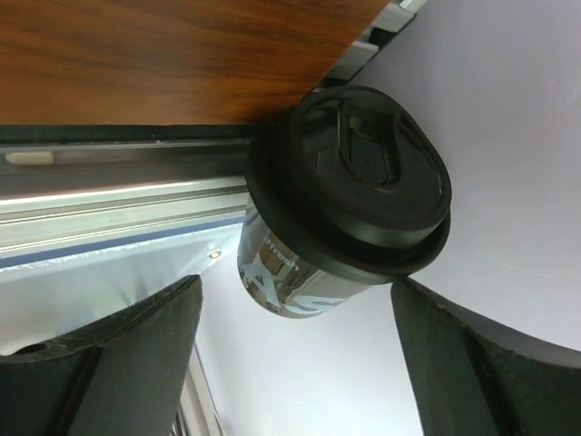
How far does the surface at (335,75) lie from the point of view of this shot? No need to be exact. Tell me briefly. Around 0.16 m.
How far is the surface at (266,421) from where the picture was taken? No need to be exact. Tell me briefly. Approximately 0.33 m.
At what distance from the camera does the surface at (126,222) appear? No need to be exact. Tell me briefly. Looks like 0.18 m.
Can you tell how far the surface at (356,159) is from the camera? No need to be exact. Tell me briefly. Close to 0.14 m.
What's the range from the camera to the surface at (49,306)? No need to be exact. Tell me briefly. 0.27 m.
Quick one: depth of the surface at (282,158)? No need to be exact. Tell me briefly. Approximately 0.13 m.
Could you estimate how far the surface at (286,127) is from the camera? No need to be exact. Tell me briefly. 0.13 m, roughly.
